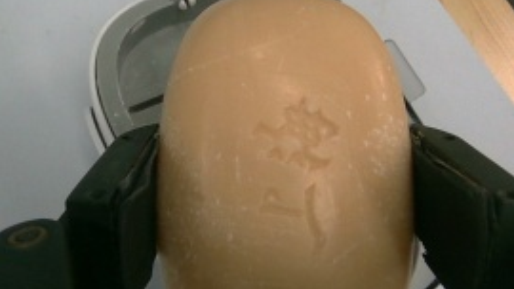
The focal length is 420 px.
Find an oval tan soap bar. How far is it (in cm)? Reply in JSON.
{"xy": [284, 206], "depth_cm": 7.5}
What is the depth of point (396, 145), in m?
0.085
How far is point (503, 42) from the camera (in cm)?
24.1
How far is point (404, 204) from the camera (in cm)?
8.4
